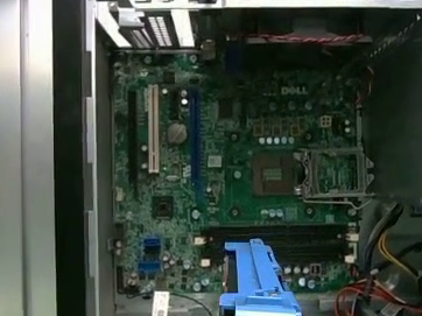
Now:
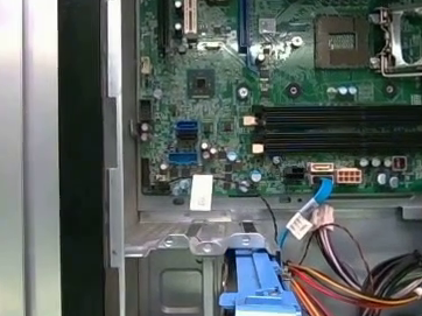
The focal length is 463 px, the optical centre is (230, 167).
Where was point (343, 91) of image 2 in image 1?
[273, 212]
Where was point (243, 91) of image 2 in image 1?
[195, 213]
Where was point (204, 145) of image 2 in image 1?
[165, 257]
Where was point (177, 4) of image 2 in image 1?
[143, 147]
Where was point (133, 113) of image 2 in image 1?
[110, 232]
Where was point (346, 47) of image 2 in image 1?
[276, 178]
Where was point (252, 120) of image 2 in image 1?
[201, 241]
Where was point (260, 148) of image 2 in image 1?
[207, 262]
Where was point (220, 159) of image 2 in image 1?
[178, 265]
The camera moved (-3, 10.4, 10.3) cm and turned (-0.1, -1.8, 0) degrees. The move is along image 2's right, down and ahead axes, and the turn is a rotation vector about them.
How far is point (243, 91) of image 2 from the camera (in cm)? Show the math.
In image 1: (195, 213)
Lens distortion: small
With the camera's turn undone = (195, 213) rotated by (0.1, 1.8, 0) degrees = (210, 212)
Shift in y = 212 − 91 = 121 px
Pixels from centre = 212 − 167 = 45 px
Depth = (focal length × move down − pixels from centre × move ahead) ÷ shift = (463 × 10.4 − 45 × 10.3) ÷ 121 = (4815.2 − 463.5) ÷ 121 = 4351.7 ÷ 121 = 36.0 cm
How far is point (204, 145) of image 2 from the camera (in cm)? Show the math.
In image 1: (165, 257)
Lens distortion: small
With the camera's turn undone = (165, 257) rotated by (0.1, 1.8, 0) degrees = (180, 256)
Shift in y = 256 − 145 = 111 px
Pixels from centre = 256 − 167 = 89 px
Depth = (focal length × move down − pixels from centre × move ahead) ÷ shift = (463 × 10.4 − 89 × 10.3) ÷ 111 = (4815.2 − 916.7) ÷ 111 = 3898.5 ÷ 111 = 35.1 cm
